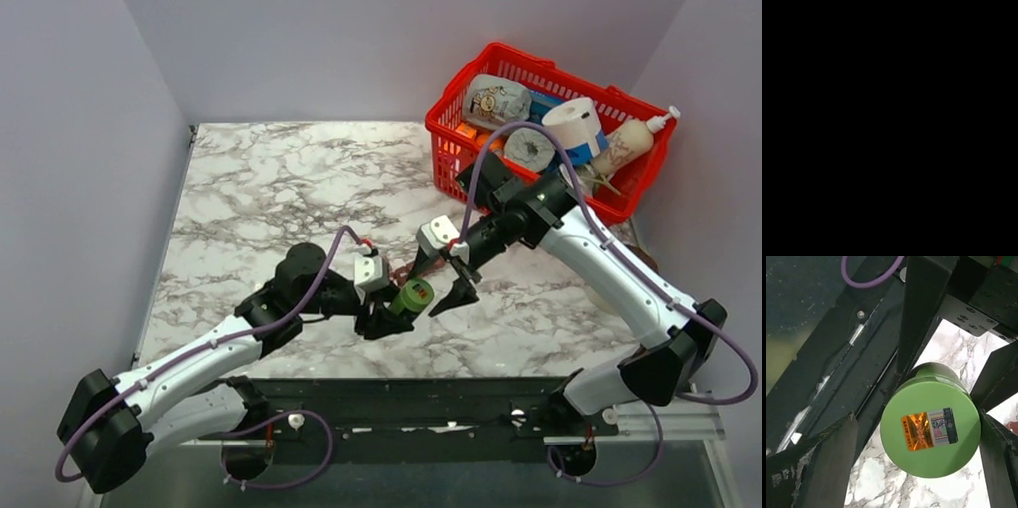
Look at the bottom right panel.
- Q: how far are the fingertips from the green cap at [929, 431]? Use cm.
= 1.5
